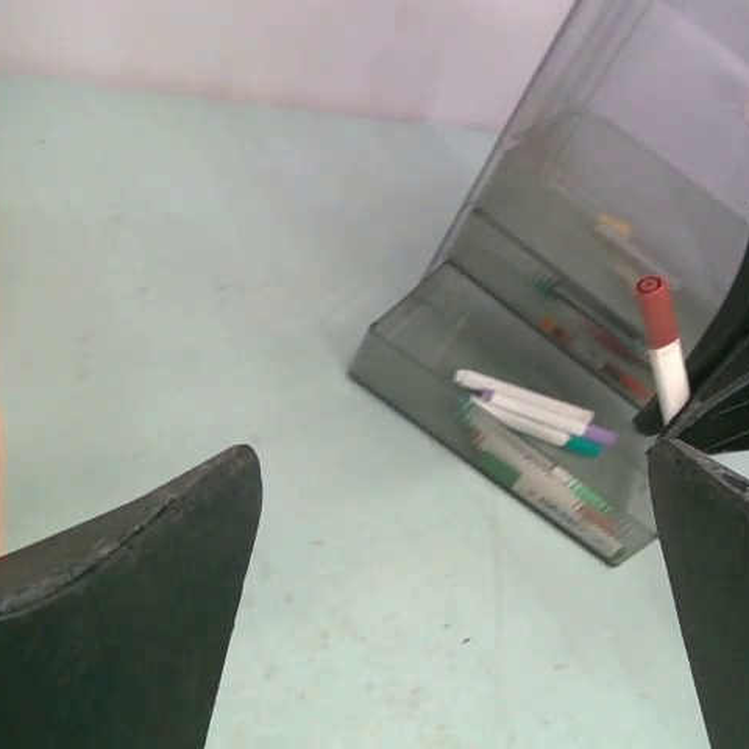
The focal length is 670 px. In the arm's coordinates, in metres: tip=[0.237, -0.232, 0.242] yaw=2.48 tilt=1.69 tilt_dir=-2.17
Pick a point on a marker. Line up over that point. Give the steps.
Marker: pixel (659, 336)
Going straight down, the gripper lands: below the image
Gap right in the image ≈ 0.096 m
Gap up in the image ≈ 0.108 m
Image right, in the arm's axes = (cos(yaw), sin(yaw)) = (cos(2.48), sin(2.48)) = (-0.789, 0.614)
Image up, in the arm's axes = (-sin(yaw), cos(yaw)) = (-0.614, -0.789)
Move = gap right × image right + gap up × image up = 0.096 × (-0.789, 0.614) + 0.108 × (-0.614, -0.789) = (-0.142, -0.026) m
Goal = tip + move = (0.237, -0.232) + (-0.142, -0.026) = (0.095, -0.258) m
Distance to move = √((-0.142)² + (-0.026)²) = 0.144 m
Already lined up (within 0.02 m)? 0.144 ≥ 0.02, so no
